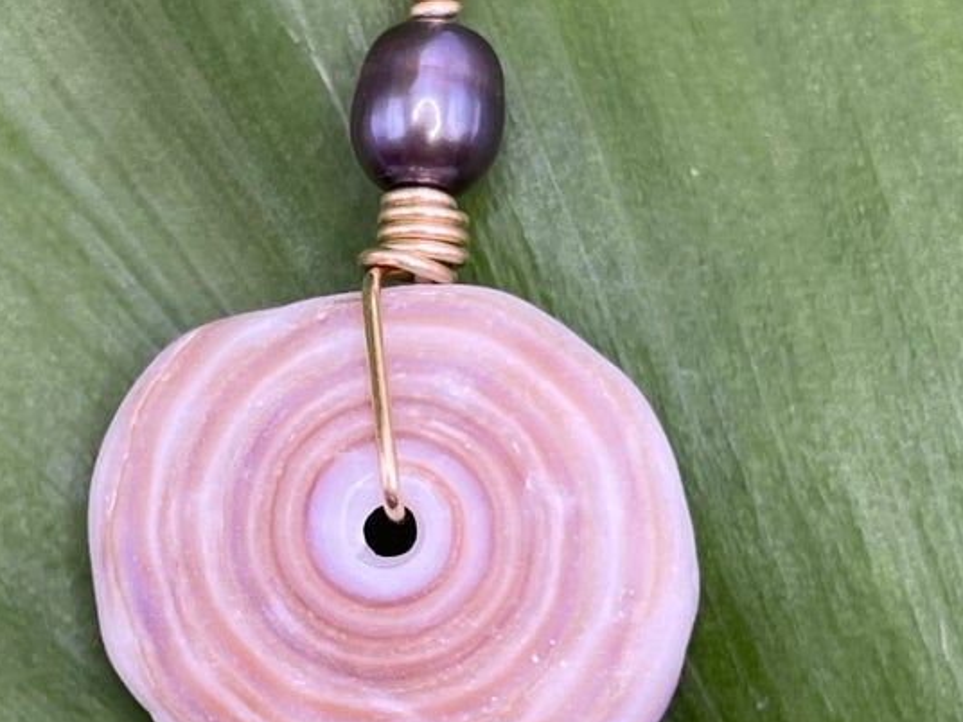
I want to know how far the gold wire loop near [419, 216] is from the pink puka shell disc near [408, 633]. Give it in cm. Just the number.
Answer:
1.3
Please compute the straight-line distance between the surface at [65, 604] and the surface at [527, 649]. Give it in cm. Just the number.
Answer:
1.5
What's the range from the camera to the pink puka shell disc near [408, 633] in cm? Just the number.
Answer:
9.8
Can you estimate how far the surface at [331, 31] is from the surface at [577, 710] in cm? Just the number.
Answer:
2.4
